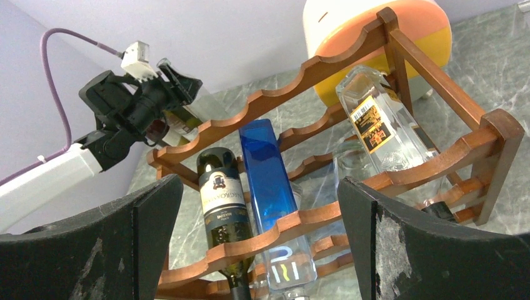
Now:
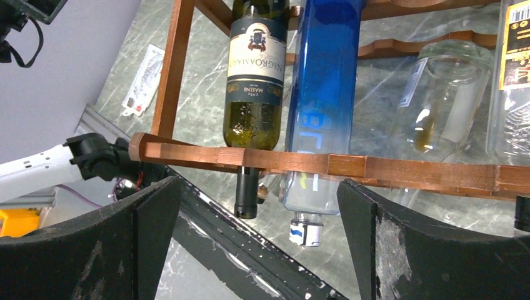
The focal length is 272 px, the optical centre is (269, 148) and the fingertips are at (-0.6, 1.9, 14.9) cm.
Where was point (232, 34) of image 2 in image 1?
[200, 185]
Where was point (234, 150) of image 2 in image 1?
[217, 248]
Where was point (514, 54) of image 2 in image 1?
[364, 134]
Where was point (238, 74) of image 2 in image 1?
[210, 208]
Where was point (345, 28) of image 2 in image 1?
[274, 159]
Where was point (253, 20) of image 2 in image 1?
[212, 171]
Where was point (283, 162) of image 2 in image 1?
[253, 245]
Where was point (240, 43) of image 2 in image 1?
[207, 188]
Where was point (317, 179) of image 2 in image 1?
[295, 266]
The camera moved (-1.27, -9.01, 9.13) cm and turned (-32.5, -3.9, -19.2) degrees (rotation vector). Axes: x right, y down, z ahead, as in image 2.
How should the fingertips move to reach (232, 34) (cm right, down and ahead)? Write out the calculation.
Match in image 1: (200, 185)
Lens distortion: small
With the camera's turn undone = (200, 185) rotated by (32.5, 3.9, 19.2) degrees = (232, 1)
Shift in y = 1 - 34 = -33 px
Pixels from centre = 1 - 148 = -147 px
Depth = (focal length × move down - pixels from centre × move ahead) / shift = (272 × (-9.01) - (-147) × 9.13) / (-33) = (-2450.72 - (-1342.11)) / (-33) = -1108.61 / (-33) = 33.6 cm
Right of the camera ≈ -4.7 cm
Down from the camera ≈ -14.3 cm
Offset = (right, down, depth) - fingertips = (-4.7, -14.3, 33.6) - (-0.6, 1.9, 14.9) = (-4.1, -16.2, 18.7) cm
Between the fingers? no
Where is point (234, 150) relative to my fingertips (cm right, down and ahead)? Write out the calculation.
Match in image 1: (217, 248)
Lens distortion: small
With the camera's turn undone = (217, 248) rotated by (32.5, 3.9, 19.2) degrees = (234, 72)
Shift in y = 72 - 150 = -78 px
Pixels from centre = 72 - 148 = -76 px
Depth = (focal length × move down - pixels from centre × move ahead) / shift = (272 × (-9.01) - (-76) × 9.13) / (-78) = (-2450.72 - (-693.88)) / (-78) = -1756.84 / (-78) = 22.5 cm
Right of the camera = (x - centre x) × depth / focal length = (234 - 269) × 22.5 / 272 = -2.9 cm
Down from the camera = (y - centre y) × depth / focal length = (150 - 148) × 22.5 / 272 = 0.2 cm
Offset = (right, down, depth) - fingertips = (-2.9, 0.2, 22.5) - (-0.6, 1.9, 14.9) = (-2.3, -1.7, 7.6) cm
Between the fingers? no
